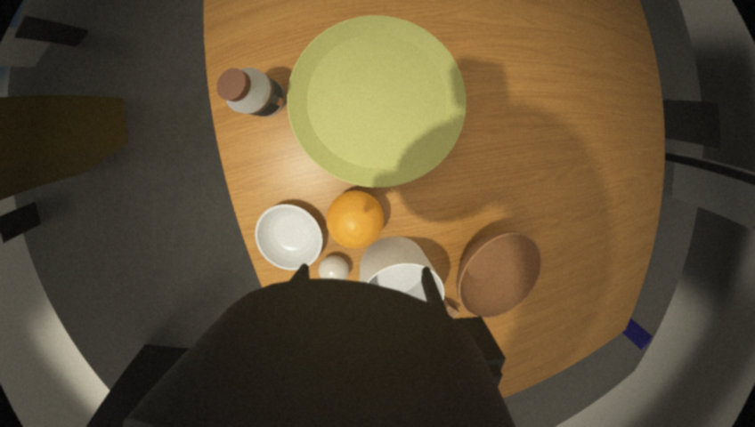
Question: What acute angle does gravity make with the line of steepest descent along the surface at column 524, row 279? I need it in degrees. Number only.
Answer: 23

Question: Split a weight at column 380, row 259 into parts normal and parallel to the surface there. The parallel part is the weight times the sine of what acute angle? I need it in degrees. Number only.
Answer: 89

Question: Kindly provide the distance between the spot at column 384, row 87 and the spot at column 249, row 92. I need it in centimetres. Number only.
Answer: 15.9

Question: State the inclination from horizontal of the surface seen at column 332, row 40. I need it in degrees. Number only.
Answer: 34

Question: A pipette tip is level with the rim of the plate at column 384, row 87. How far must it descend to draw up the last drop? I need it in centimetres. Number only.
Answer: 1.4

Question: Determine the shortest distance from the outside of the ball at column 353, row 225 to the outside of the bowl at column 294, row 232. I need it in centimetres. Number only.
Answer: 1.3

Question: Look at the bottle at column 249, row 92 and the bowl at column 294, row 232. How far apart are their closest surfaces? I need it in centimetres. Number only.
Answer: 10.9

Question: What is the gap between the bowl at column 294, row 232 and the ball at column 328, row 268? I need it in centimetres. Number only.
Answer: 1.0

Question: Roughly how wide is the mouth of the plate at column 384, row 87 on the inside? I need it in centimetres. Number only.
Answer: 21.3

